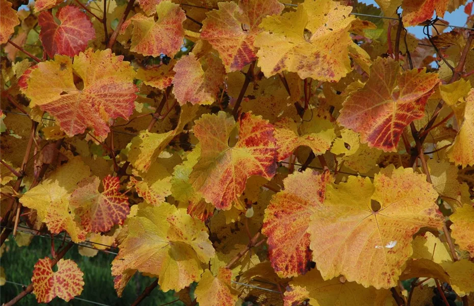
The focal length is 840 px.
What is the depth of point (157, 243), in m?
0.96
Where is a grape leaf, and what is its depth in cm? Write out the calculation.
Position in the image: (372, 226)
Opposite edges: (318, 266), (428, 183)
Apparent size = sqrt((428 - 318)^2 + (266 - 183)^2) = 138 px
Real size: about 14.1 cm
Depth = focal length * real size / apparent size = 840 * 14.1 / 138 = 85.8 cm
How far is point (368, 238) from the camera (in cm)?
84.9
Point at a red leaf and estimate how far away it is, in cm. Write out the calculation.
Position in the image: (65, 31)
Opposite edges: (40, 34), (93, 28)
Apparent size = sqrt((93 - 40)^2 + (34 - 28)^2) = 53 px
Real size: about 6.5 cm
Depth = focal length * real size / apparent size = 840 * 6.5 / 53 = 103.0 cm
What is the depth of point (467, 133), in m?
0.85
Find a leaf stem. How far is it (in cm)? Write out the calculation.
Position in the image: (243, 89)
Opposite edges: (234, 119), (254, 60)
Apparent size = sqrt((254 - 234)^2 + (119 - 60)^2) = 62 px
Real size: about 7.2 cm
Depth = focal length * real size / apparent size = 840 * 7.2 / 62 = 97.5 cm
